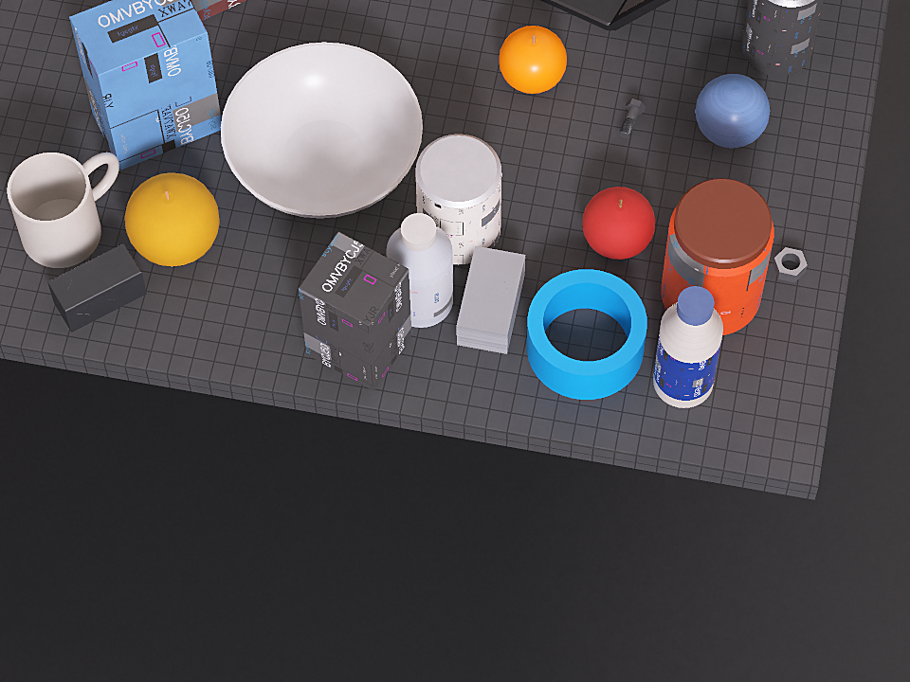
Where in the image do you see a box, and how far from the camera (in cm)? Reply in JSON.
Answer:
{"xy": [97, 287], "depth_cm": 233.1}

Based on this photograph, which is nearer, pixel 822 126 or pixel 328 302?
pixel 328 302

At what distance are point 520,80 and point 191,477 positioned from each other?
1030 millimetres

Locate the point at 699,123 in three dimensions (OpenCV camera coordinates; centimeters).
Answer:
(21.9, -19.5, 241.2)

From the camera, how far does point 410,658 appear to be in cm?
318.9

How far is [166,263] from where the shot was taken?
2353mm

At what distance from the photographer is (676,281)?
2.295 metres

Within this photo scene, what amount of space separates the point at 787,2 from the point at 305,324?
51.3 centimetres

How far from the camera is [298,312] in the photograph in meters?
2.366

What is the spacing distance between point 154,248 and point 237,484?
990 mm

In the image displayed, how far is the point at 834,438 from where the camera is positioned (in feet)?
10.876

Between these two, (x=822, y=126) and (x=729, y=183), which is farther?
(x=822, y=126)

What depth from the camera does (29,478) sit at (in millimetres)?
3297

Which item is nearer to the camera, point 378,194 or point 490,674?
point 378,194

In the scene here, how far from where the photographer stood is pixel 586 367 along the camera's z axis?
2287 mm

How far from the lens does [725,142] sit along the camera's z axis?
240.4 cm

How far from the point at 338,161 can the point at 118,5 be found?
251mm

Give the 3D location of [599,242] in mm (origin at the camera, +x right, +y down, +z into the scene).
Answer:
(127, -87, 2350)
